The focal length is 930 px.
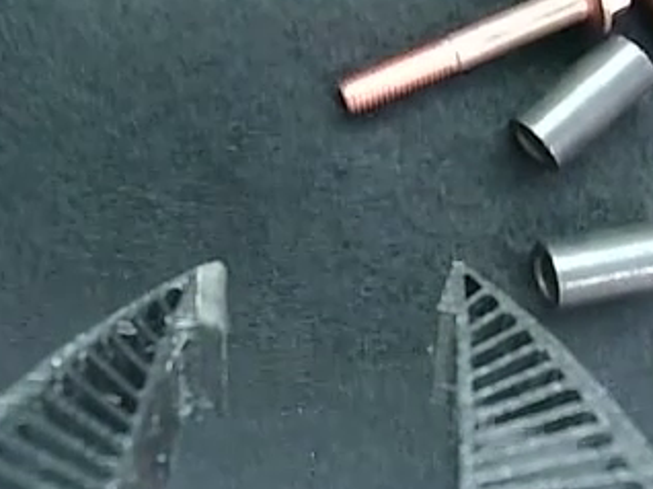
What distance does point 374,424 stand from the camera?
0.764 ft

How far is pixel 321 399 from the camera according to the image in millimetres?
230

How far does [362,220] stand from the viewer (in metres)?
0.228

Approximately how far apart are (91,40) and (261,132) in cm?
4.6

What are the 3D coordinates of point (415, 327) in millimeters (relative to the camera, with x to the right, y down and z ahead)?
(22, 20, 232)

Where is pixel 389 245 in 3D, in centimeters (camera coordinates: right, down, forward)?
(1.5, 0.0, 22.9)

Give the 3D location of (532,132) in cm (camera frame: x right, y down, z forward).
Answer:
(4.8, -2.6, 21.8)

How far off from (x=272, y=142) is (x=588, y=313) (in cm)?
8.9

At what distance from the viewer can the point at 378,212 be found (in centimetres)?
22.8

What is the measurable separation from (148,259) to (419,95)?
0.077 m

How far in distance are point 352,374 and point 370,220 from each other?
3.8cm

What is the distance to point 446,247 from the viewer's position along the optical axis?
0.759ft

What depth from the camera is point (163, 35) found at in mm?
217

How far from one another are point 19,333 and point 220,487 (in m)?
0.060

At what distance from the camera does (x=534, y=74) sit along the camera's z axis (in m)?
0.230

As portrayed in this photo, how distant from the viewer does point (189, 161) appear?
222 millimetres

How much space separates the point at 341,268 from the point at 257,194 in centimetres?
2.7

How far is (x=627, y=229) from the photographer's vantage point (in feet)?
0.746
